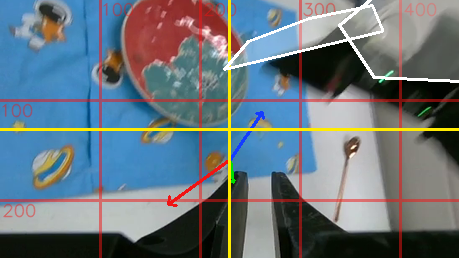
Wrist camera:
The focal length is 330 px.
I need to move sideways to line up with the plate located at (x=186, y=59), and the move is 5 inches left.
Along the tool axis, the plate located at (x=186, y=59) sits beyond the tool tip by 13 inches.
